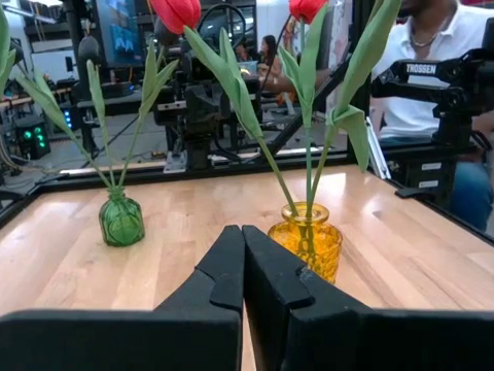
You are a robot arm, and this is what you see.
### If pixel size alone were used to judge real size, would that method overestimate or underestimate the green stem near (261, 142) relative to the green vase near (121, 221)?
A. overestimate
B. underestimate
A. overestimate

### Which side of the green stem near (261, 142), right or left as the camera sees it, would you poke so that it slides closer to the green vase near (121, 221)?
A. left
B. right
B. right

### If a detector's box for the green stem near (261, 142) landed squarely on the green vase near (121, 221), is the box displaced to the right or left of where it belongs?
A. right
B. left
B. left

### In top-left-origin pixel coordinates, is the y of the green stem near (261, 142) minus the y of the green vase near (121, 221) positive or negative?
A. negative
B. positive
A. negative

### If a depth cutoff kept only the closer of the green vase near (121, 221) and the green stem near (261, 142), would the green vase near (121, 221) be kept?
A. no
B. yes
A. no

